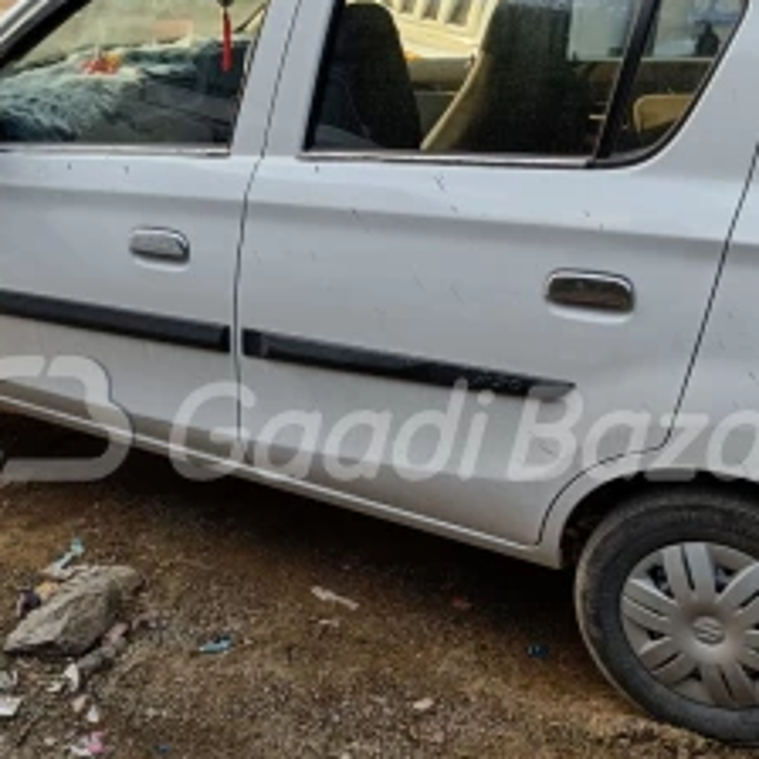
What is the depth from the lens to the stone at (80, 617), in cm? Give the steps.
Edges: (30, 655), (126, 565)
True span across the line of sight ≈ 33.2 cm
Span in pixels = √((126 − 30)² + (655 − 565)²) = 132 px
Focal length ≈ 1290 px
Distance = focal length × true span / span in pixels = 1290 × 33.2 / 132 = 324.5 cm
